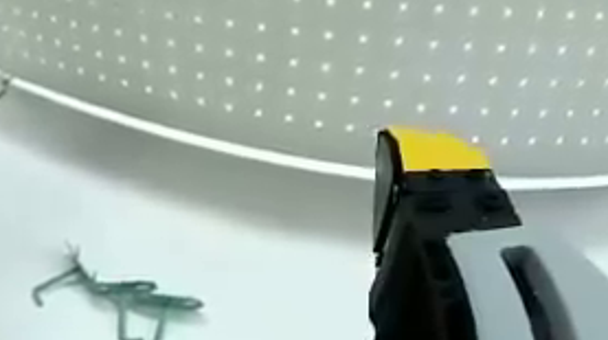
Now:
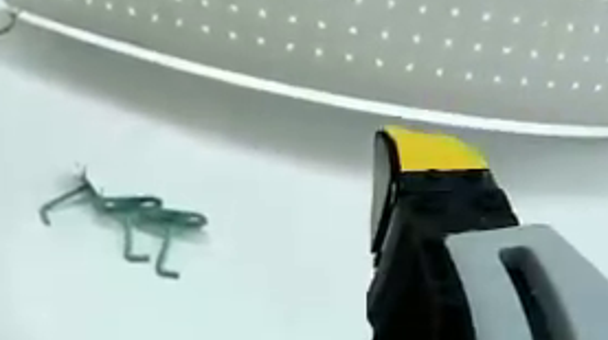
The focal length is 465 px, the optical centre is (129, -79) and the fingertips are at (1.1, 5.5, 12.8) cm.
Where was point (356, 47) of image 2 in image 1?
[358, 117]
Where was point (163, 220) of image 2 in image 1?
[158, 303]
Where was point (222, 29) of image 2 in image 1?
[218, 102]
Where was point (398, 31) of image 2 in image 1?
[402, 100]
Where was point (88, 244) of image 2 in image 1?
[81, 326]
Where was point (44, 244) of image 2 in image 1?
[37, 325]
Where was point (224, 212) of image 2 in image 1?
[221, 296]
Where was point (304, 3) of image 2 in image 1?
[302, 75]
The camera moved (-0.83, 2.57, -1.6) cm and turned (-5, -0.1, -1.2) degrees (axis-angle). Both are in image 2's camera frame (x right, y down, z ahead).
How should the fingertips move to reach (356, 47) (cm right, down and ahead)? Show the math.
In image 1: (358, 117)
Lens distortion: too large to triangulate
Depth ~ 31.9 cm
Right of the camera ~ 17.6 cm
Down from the camera ~ 9.7 cm
From the fingertips = (right, down, depth) - fingertips = (17.6, 9.7, 31.9) - (1.1, 5.5, 12.8) = (16.5, 4.2, 19.1) cm
Would closing now pinch that exact spot? no
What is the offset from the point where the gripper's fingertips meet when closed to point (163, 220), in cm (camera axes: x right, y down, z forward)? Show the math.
In image 1: (158, 303)
Lens distortion: too large to triangulate
Depth ~ 24.8 cm
Right of the camera ~ 2.2 cm
Down from the camera ~ 18.8 cm
From the fingertips = (right, down, depth) - fingertips = (2.2, 18.8, 24.8) - (1.1, 5.5, 12.8) = (1.1, 13.3, 12.0) cm
Would closing now pinch that exact spot? no
